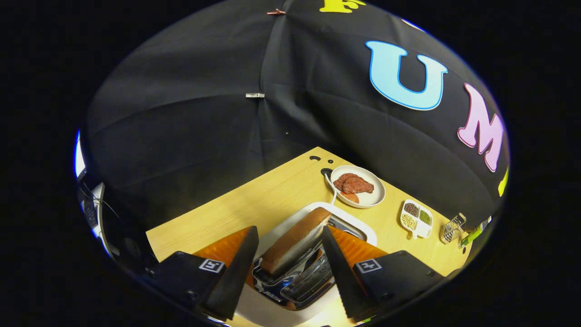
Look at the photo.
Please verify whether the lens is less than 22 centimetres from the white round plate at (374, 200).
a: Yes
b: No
b: No
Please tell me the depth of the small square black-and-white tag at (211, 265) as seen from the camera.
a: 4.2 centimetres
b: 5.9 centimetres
b: 5.9 centimetres
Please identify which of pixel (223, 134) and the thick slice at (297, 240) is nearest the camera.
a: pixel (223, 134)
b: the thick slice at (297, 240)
b: the thick slice at (297, 240)
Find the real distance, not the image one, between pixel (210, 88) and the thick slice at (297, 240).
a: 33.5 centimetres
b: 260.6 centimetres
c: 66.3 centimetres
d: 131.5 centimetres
c: 66.3 centimetres
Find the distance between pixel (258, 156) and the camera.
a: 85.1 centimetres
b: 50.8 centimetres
a: 85.1 centimetres
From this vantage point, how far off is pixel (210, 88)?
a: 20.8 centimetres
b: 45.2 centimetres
b: 45.2 centimetres
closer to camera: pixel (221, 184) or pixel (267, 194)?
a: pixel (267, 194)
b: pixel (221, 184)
a: pixel (267, 194)
